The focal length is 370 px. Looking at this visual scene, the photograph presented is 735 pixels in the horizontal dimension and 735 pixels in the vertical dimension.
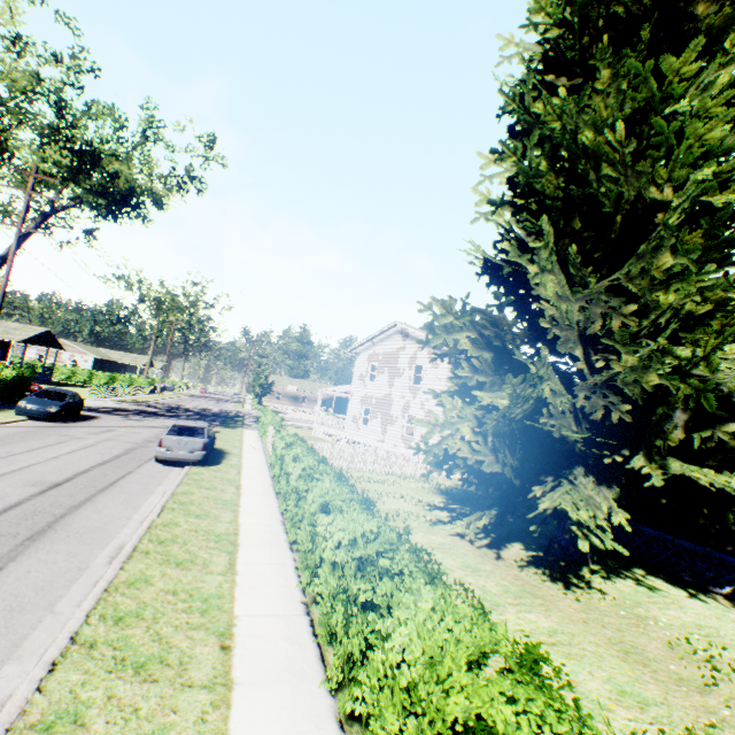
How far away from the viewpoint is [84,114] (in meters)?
22.3

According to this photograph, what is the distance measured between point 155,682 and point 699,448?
460 inches

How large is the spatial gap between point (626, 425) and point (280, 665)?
30.3ft

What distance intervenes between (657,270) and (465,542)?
28.0 feet

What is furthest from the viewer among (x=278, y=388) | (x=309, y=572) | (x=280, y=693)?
(x=278, y=388)

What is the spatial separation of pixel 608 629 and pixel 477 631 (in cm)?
591

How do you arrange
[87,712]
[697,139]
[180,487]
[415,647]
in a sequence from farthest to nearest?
1. [180,487]
2. [697,139]
3. [87,712]
4. [415,647]

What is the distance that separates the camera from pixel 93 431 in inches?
754

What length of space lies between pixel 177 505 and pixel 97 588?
4.28m

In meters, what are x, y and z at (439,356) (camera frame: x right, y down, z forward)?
(2.53, -0.38, 12.95)

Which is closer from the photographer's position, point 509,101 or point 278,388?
point 509,101

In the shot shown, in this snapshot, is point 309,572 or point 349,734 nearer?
point 349,734

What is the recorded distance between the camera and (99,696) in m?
3.86

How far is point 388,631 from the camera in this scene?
3.22m

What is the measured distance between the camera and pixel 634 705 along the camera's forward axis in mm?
5152

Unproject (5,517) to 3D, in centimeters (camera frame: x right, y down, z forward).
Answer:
(-771, 319, 782)

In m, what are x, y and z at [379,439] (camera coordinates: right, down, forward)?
(0.90, 5.37, 27.52)

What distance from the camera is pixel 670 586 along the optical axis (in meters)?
10.0

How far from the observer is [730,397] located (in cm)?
761

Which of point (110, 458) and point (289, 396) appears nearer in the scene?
point (110, 458)

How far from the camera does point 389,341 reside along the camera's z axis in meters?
28.7

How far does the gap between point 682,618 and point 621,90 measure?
13822 millimetres

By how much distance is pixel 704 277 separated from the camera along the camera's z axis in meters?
8.40
